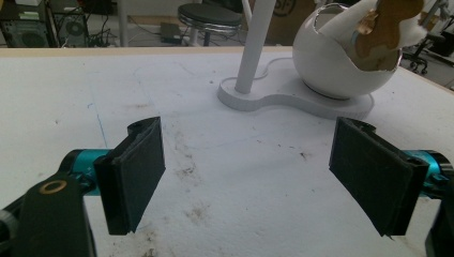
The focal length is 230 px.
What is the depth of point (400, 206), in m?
0.069
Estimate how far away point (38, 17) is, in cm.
111.5
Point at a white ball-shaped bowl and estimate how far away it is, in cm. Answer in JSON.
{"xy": [330, 73], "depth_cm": 28.4}
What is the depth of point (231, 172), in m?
0.203
